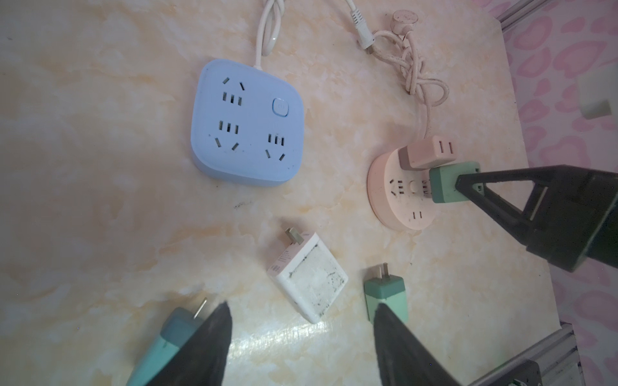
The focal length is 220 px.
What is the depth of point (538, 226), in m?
0.165
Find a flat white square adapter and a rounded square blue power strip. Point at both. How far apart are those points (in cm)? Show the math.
Flat white square adapter: at (311, 280), depth ≈ 19.0 cm
Rounded square blue power strip: at (247, 123), depth ≈ 18.8 cm
Difference across the image ≈ 14.0 cm
Depth difference = 19.0 − 18.8 = 0.2 cm
Distance = √(difference across the image² + depth difference²) = √(14.0² + 0.2²) = 14.0 cm
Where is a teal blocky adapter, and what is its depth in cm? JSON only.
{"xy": [167, 337], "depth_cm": 14.4}
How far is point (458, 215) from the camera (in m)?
0.352
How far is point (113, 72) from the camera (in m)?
0.176
